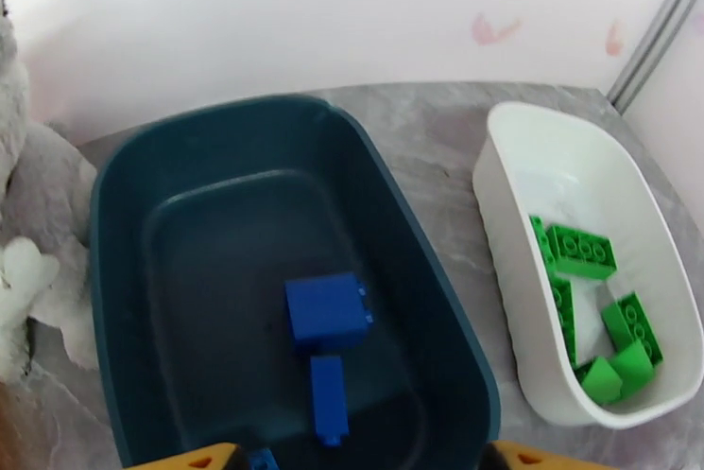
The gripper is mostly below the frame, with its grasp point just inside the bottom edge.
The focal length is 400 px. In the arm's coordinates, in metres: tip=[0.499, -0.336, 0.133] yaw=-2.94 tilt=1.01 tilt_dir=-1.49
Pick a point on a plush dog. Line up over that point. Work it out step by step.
Plush dog: pixel (45, 175)
Going straight down, the gripper lands at: (329, 468)
Error right in the image ≈ -0.154 m
Error up in the image ≈ 0.104 m
Image right, in the arm's axes = (cos(yaw), sin(yaw)) = (cos(-2.94), sin(-2.94)) = (-0.980, -0.200)
Image up, in the arm's axes = (-sin(yaw), cos(yaw)) = (0.200, -0.980)
Move = error right × image right + error up × image up = -0.154 × (-0.980, -0.200) + 0.104 × (0.200, -0.980) = (0.172, -0.071) m
Target = tip + move = (0.499, -0.336) + (0.172, -0.071) = (0.671, -0.407) m
Distance to move = √(0.172² + (-0.071)²) = 0.186 m
Already lined up (within 0.02 m)? 0.186 ≥ 0.02, so no
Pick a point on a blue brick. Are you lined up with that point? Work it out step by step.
Blue brick: pixel (326, 371)
Going straight down, the gripper lands at: (329, 468)
Error right in the image ≈ -0.006 m
Error up in the image ≈ 0.047 m
Image right, in the arm's axes = (cos(yaw), sin(yaw)) = (cos(-2.94), sin(-2.94)) = (-0.980, -0.200)
Image up, in the arm's axes = (-sin(yaw), cos(yaw)) = (0.200, -0.980)
Move = error right × image right + error up × image up = -0.006 × (-0.980, -0.200) + 0.047 × (0.200, -0.980) = (0.015, -0.045) m
Target = tip + move = (0.499, -0.336) + (0.015, -0.045) = (0.514, -0.381) m
Distance to move = √(0.015² + (-0.045)²) = 0.047 m
Lined up (within 0.02 m)? 0.047 ≥ 0.02, so no
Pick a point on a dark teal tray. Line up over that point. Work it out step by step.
Dark teal tray: pixel (230, 200)
Going straight down, the gripper lands at: (329, 468)
Error right in the image ≈ -0.074 m
Error up in the image ≈ 0.165 m
Image right, in the arm's axes = (cos(yaw), sin(yaw)) = (cos(-2.94), sin(-2.94)) = (-0.980, -0.200)
Image up, in the arm's axes = (-sin(yaw), cos(yaw)) = (0.200, -0.980)
Move = error right × image right + error up × image up = -0.074 × (-0.980, -0.200) + 0.165 × (0.200, -0.980) = (0.106, -0.147) m
Target = tip + move = (0.499, -0.336) + (0.106, -0.147) = (0.605, -0.483) m
Distance to move = √(0.106² + (-0.147)²) = 0.181 m
Already lined up (within 0.02 m)? 0.181 ≥ 0.02, so no
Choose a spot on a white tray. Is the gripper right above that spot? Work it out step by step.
White tray: pixel (549, 165)
Going straight down, the gripper lands at: (329, 468)
Error right in the image ≈ 0.188 m
Error up in the image ≈ 0.239 m
Image right, in the arm's axes = (cos(yaw), sin(yaw)) = (cos(-2.94), sin(-2.94)) = (-0.980, -0.200)
Image up, in the arm's axes = (-sin(yaw), cos(yaw)) = (0.200, -0.980)
Move = error right × image right + error up × image up = 0.188 × (-0.980, -0.200) + 0.239 × (0.200, -0.980) = (-0.136, -0.272) m
Target = tip + move = (0.499, -0.336) + (-0.136, -0.272) = (0.363, -0.608) m
Distance to move = √((-0.136)² + (-0.272)²) = 0.304 m
Lined up (within 0.02 m)? 0.304 ≥ 0.02, so no
